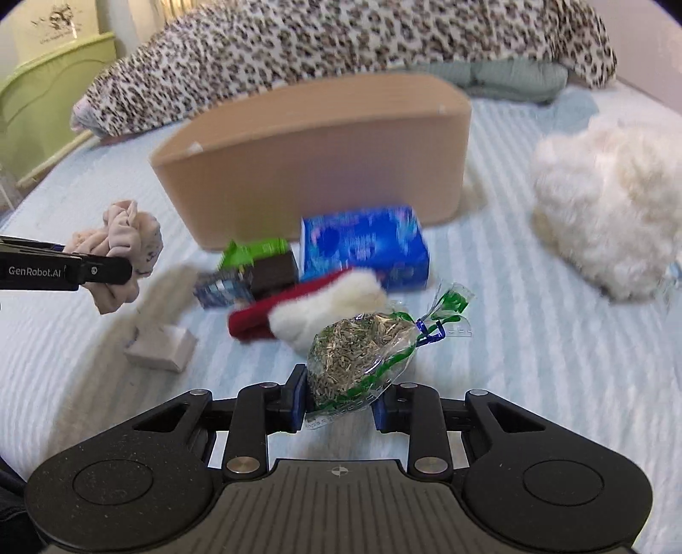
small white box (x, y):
(x=160, y=343)
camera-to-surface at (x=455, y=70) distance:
542 mm
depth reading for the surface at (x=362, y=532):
42 mm
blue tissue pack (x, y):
(x=367, y=247)
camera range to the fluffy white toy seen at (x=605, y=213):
177 mm
